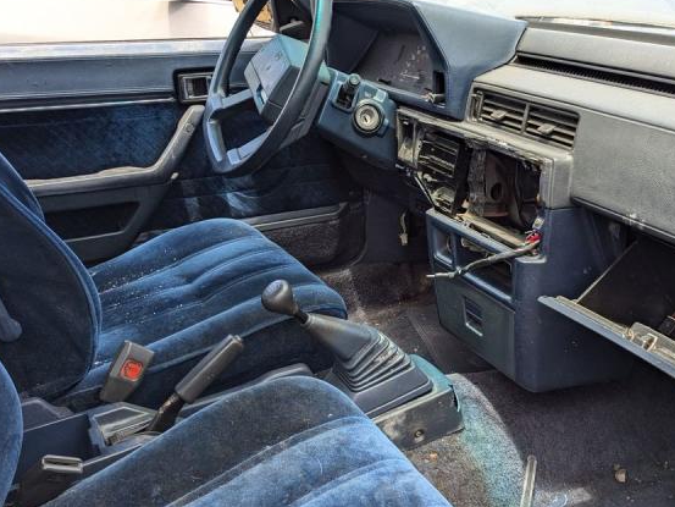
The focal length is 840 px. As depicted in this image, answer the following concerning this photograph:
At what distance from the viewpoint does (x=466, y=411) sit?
6.54 ft

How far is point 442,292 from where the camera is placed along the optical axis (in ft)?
6.69

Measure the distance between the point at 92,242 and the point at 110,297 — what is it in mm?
680

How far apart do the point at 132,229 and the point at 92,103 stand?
0.37 metres

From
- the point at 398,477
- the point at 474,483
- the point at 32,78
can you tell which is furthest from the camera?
the point at 32,78

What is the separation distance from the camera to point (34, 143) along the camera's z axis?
235cm

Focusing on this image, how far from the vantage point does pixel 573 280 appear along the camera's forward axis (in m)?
1.66

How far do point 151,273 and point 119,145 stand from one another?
0.66m

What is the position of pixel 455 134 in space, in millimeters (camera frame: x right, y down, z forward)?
(258, -257, 1823)

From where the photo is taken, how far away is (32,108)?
91.2 inches

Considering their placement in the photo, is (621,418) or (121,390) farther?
(621,418)

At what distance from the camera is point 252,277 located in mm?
1774

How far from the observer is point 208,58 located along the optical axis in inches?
97.2

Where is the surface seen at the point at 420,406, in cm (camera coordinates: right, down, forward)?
(18, 33, 183)

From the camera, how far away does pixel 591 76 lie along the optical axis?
1.63 meters

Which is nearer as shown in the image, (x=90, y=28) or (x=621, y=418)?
(x=621, y=418)

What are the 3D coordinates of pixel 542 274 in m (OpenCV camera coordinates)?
(0.41, 0.04, 1.65)

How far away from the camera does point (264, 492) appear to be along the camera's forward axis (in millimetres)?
1088

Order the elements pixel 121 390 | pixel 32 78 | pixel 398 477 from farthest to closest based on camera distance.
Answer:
pixel 32 78 > pixel 121 390 > pixel 398 477

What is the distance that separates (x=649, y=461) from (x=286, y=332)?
2.91 feet

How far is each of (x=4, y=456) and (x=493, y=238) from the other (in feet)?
3.46

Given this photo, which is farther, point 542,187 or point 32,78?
point 32,78

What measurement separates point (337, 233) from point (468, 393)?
767mm
